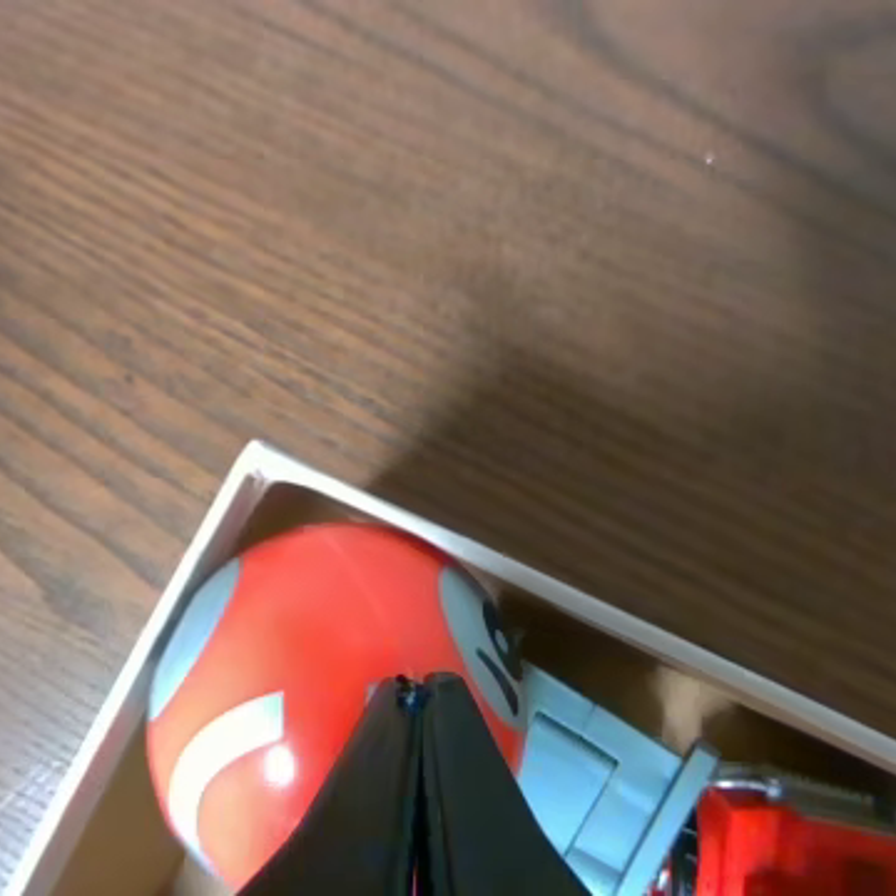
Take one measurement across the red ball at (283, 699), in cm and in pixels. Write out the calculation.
Actual span ≈ 5.4 cm
Endpoints: (149, 758), (494, 609)
Span in pixels = √((494 − 149)² + (758 − 609)²) = 376 px
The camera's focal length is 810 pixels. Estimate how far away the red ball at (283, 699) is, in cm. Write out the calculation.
Distance = focal length × actual span ÷ span in pixels = 810 × 5.4 ÷ 376 = 11.6 cm
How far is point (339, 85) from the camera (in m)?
0.253
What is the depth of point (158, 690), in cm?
11.7
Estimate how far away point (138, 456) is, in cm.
23.5
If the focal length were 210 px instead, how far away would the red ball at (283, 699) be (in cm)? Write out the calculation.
Distance = focal length × actual span ÷ span in pixels = 210 × 5.4 ÷ 376 = 3.0 cm
